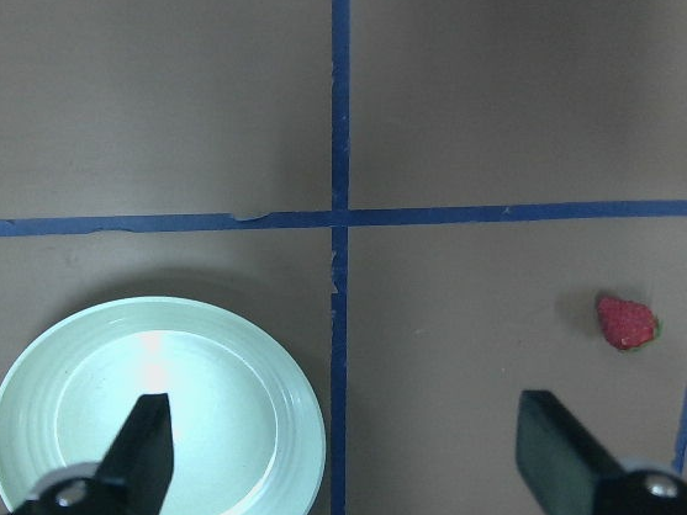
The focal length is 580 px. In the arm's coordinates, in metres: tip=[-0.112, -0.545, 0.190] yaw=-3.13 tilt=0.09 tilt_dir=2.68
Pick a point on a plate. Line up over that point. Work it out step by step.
Plate: at (247, 418)
Spot straight below the gripper: (303, 256)
Error right in the picture ≈ -0.037 m
Error up in the picture ≈ -0.102 m
Picture right, in the arm's axes = (cos(yaw), sin(yaw)) = (cos(-3.13), sin(-3.13)) = (-1.000, -0.012)
Picture up, in the arm's axes = (-sin(yaw), cos(yaw)) = (0.012, -1.000)
Move = error right × picture right + error up × picture up = -0.037 × (-1.000, -0.012) + (-0.102) × (0.012, -1.000) = (0.036, 0.102) m
Target = tip + move = (-0.112, -0.545) + (0.036, 0.102) = (-0.076, -0.443) m
Length of the move = √(0.036² + 0.102²) = 0.108 m
Lined up already (within 0.02 m)? 0.108 ≥ 0.02, so no
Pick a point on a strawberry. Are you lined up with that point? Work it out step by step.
Strawberry: at (630, 325)
Spot straight below the gripper: (303, 256)
Error right in the picture ≈ 0.193 m
Error up in the picture ≈ -0.043 m
Picture right, in the arm's axes = (cos(yaw), sin(yaw)) = (cos(-3.13), sin(-3.13)) = (-1.000, -0.012)
Picture up, in the arm's axes = (-sin(yaw), cos(yaw)) = (0.012, -1.000)
Move = error right × picture right + error up × picture up = 0.193 × (-1.000, -0.012) + (-0.043) × (0.012, -1.000) = (-0.194, 0.041) m
Target = tip + move = (-0.112, -0.545) + (-0.194, 0.041) = (-0.306, -0.504) m
Length of the move = √((-0.194)² + 0.041²) = 0.198 m
Lined up (within 0.02 m)? 0.198 ≥ 0.02, so no
